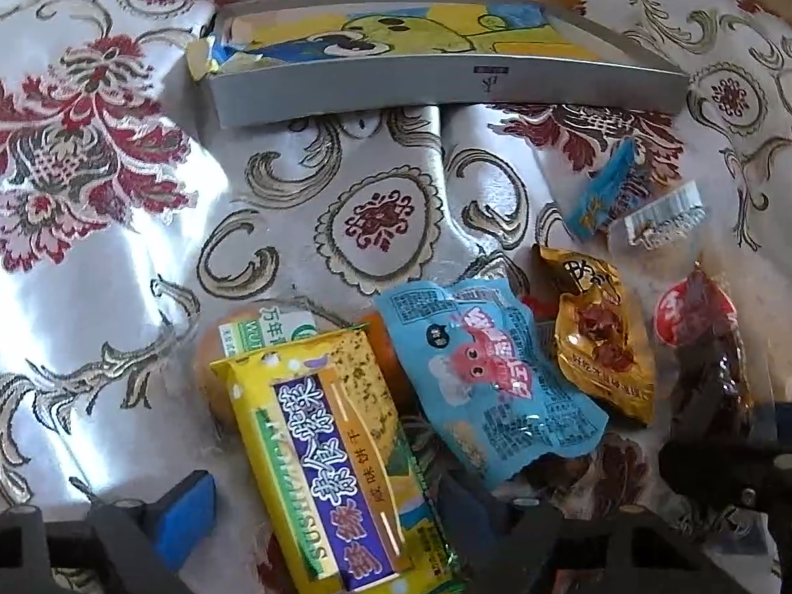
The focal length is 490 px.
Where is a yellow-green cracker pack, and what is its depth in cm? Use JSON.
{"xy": [336, 467], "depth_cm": 15.1}
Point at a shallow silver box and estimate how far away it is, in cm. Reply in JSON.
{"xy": [324, 74], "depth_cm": 24.3}
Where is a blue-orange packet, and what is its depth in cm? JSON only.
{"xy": [503, 408], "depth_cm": 15.6}
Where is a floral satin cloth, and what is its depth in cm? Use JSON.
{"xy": [29, 213], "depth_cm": 21.2}
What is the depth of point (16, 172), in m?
0.21
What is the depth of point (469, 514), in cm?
11.8
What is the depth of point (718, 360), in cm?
10.9
